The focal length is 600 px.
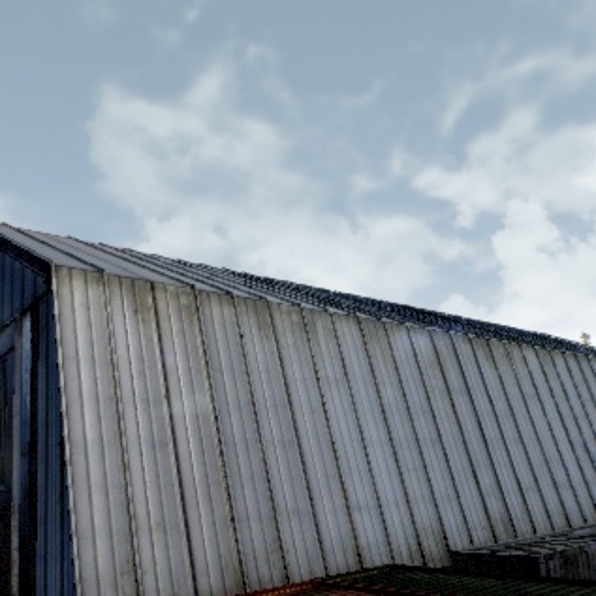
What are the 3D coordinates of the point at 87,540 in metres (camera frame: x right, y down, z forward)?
(-4.87, 5.65, 13.19)

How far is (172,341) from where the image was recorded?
57.5 feet

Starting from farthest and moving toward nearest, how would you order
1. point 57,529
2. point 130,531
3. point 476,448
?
point 476,448 > point 57,529 > point 130,531

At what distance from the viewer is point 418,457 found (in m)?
21.7

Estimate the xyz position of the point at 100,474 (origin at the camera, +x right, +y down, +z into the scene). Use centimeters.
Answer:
(-483, 439, 1418)

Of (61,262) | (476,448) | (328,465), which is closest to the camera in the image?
(61,262)

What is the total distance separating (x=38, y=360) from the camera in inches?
692

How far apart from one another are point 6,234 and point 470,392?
1956 cm

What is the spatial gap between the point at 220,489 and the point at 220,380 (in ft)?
11.0

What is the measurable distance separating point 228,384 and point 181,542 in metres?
5.02

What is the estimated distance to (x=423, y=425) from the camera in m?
22.8

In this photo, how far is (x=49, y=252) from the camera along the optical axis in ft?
63.4

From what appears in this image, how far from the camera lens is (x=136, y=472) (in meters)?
14.8

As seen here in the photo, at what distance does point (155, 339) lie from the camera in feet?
56.5

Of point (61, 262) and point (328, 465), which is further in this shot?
point (328, 465)

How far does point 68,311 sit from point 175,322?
3.17 metres

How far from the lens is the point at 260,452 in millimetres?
17435

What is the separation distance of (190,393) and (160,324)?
2.26m

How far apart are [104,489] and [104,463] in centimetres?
66

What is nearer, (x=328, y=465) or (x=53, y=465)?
(x=53, y=465)

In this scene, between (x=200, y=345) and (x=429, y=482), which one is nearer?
(x=200, y=345)

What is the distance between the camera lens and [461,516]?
70.7 ft

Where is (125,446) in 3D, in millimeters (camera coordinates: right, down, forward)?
(-4393, 3848, 14818)
